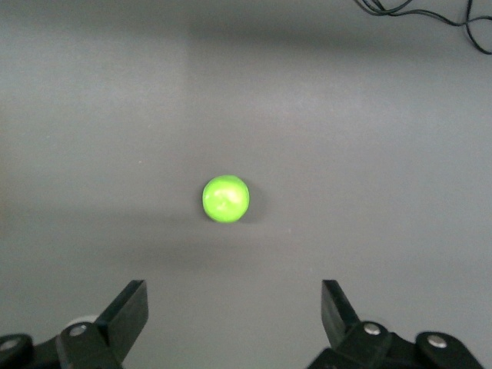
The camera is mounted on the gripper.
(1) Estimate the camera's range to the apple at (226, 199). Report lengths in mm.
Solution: 467 mm
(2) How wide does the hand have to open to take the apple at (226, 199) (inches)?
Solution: 3.0 in
